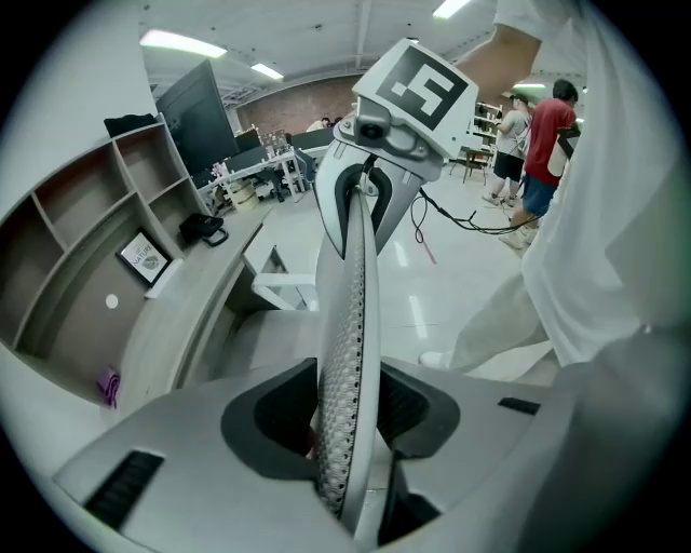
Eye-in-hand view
The point at (455, 198) and the point at (276, 133): distance in metres? A rough figure will do.
Roughly 3.0 m
Can you tell me which is farther away, the point at (405, 294) or the point at (295, 231)?
The point at (295, 231)
For the log: distance between the point at (295, 231) and the point at (451, 264) in metres? A rough figure will do.
Roughly 1.8 m
